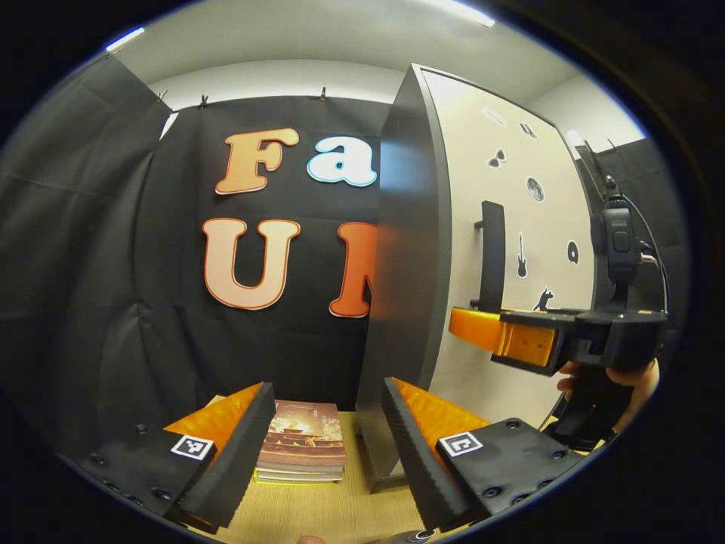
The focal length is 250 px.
Q1. Guess how far point (x=360, y=141) is from the lens. Report lengths in m. A rough figure will do. Use a full sentence.
A1. Point (x=360, y=141) sits 0.75 m from the camera.

Q2. Estimate the camera's range to point (x=372, y=368). Report lengths in m. A rough figure will do. Use a full sentence.
A2. Point (x=372, y=368) lies at roughly 0.48 m from the camera.

Q3. From this vantage point, how far off is point (x=205, y=385)? Report lengths in m. A rough figure will do. Use a full sentence.
A3. Relative to the camera, point (x=205, y=385) sits at a depth of 0.65 m.

Q4. So how far away from us is point (x=289, y=137) in this picture? Report lengths in m. A rough figure will do. Use a full sentence.
A4. As far as I can tell, point (x=289, y=137) is 0.71 m from the camera.

Q5. How far from the camera would you say point (x=257, y=155) is? Report lengths in m. A rough figure will do. Use a full sentence.
A5. The distance from the camera to point (x=257, y=155) is 0.68 m.

